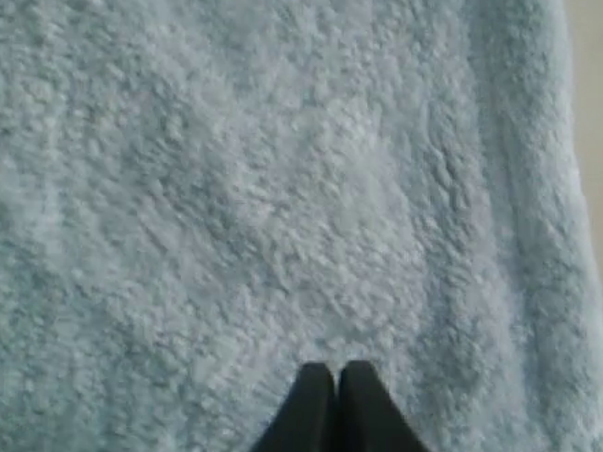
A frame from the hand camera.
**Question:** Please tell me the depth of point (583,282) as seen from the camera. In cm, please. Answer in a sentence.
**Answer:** The estimated depth of point (583,282) from the camera is 15.4 cm.

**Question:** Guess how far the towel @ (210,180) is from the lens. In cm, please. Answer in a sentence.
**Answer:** Measured from the camera, the towel @ (210,180) is 15.3 cm away.

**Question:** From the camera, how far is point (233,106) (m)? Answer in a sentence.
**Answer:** Point (233,106) has a depth from the camera of 0.153 m.

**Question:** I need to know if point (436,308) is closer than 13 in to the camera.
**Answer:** Yes.

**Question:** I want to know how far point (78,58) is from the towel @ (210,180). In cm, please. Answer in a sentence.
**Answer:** Point (78,58) and the towel @ (210,180) are 3.9 cm apart.

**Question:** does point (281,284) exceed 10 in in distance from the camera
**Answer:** No.

